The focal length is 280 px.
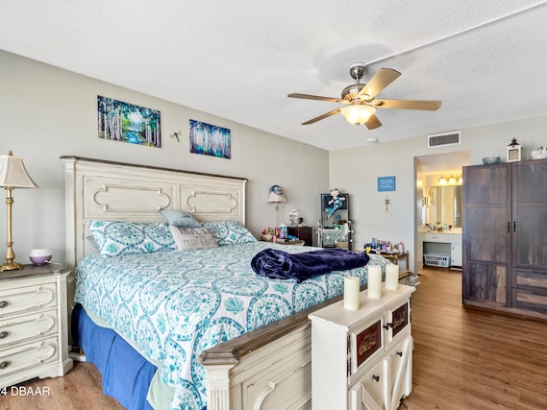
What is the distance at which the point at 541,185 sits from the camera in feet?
10.2

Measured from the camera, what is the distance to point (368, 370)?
142 cm

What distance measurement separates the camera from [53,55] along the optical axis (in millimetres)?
2313

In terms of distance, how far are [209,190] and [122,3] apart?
2.14 meters

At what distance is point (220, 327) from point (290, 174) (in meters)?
3.88

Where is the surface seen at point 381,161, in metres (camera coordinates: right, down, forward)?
(1.96, -0.79, 4.99)

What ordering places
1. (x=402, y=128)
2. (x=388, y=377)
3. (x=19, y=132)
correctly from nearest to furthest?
(x=388, y=377) < (x=19, y=132) < (x=402, y=128)

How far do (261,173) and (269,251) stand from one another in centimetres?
272

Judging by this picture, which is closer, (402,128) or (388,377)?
(388,377)

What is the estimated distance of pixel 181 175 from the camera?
3.28 meters

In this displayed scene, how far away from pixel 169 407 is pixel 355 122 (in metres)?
2.19

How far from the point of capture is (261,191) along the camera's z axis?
433cm

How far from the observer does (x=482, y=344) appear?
8.32 feet

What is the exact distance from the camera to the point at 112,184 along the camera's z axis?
2.77 meters

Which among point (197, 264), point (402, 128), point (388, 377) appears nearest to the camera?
point (388, 377)

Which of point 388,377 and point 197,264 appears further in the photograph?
point 197,264

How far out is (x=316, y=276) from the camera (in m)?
1.70

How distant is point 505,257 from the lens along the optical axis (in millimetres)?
3322

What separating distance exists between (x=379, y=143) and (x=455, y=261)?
9.68 ft

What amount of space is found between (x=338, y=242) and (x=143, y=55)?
13.2ft

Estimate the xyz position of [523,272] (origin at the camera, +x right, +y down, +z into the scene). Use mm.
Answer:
(2970, 798, 3221)

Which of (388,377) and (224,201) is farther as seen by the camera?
(224,201)

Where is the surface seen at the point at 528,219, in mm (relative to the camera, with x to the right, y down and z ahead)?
(2993, 169, 3183)
